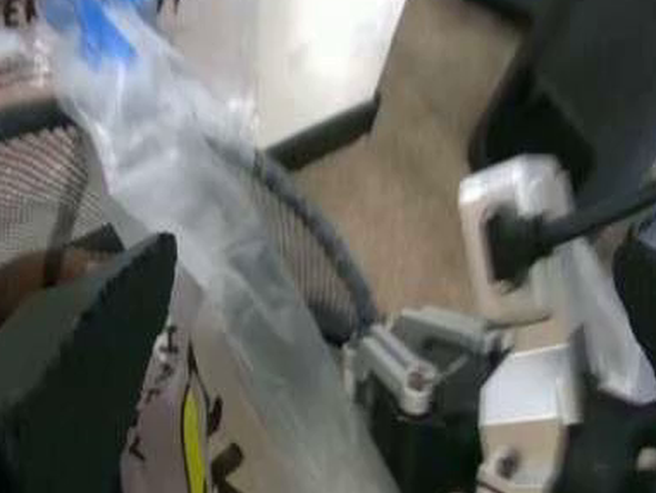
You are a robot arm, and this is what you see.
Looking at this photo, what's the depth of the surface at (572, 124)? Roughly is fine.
~74 centimetres
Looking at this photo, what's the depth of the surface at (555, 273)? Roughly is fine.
~19 centimetres
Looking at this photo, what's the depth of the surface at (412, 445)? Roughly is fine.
~21 centimetres
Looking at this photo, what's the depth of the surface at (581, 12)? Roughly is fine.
~69 centimetres
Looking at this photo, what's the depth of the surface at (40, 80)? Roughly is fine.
~36 centimetres
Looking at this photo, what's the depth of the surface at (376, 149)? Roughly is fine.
~85 centimetres
